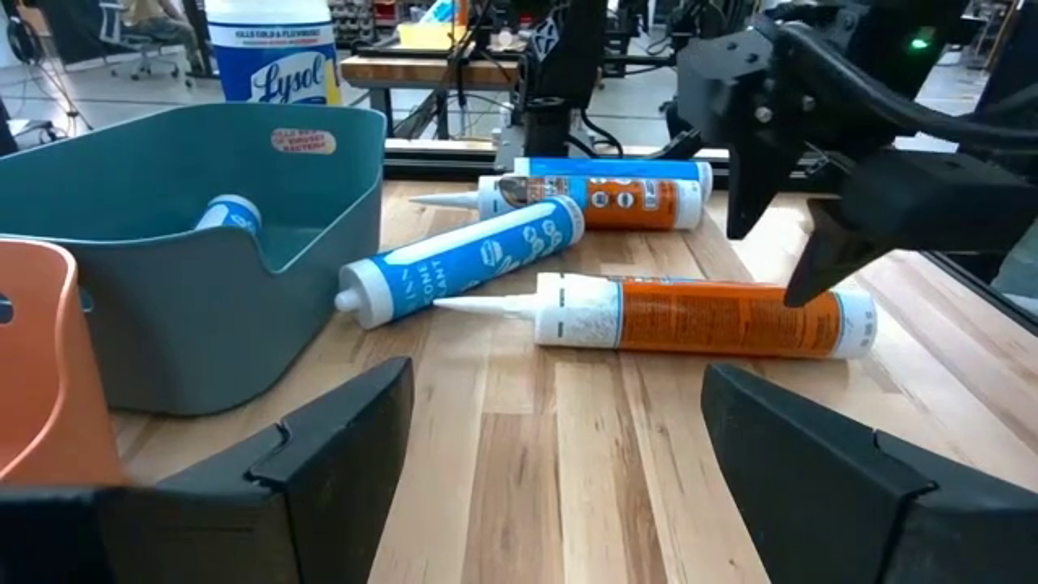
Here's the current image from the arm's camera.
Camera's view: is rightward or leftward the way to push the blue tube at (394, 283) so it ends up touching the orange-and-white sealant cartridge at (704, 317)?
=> Rightward
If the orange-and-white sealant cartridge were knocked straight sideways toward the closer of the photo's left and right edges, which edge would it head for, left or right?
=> Right
